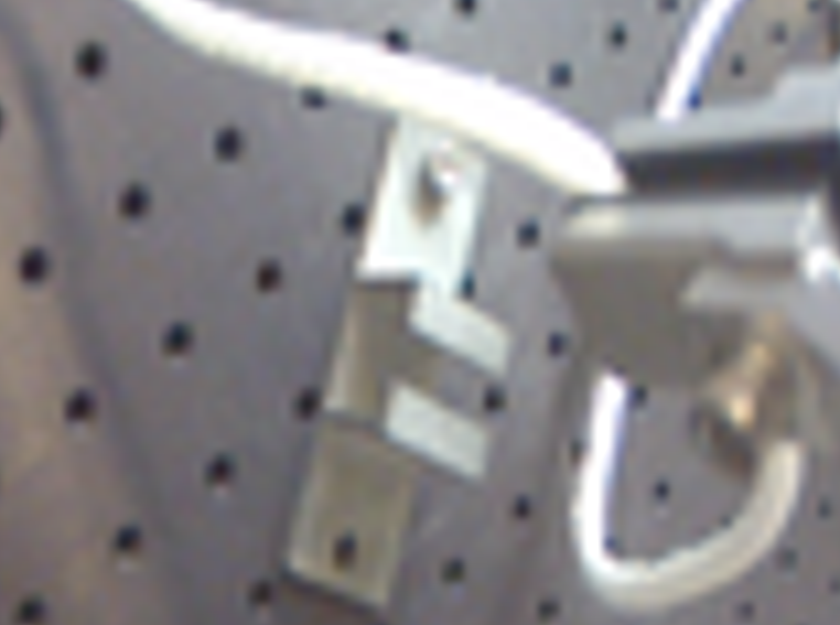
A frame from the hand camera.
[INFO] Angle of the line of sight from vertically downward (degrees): 35 degrees
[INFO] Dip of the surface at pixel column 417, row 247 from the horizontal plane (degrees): 6 degrees
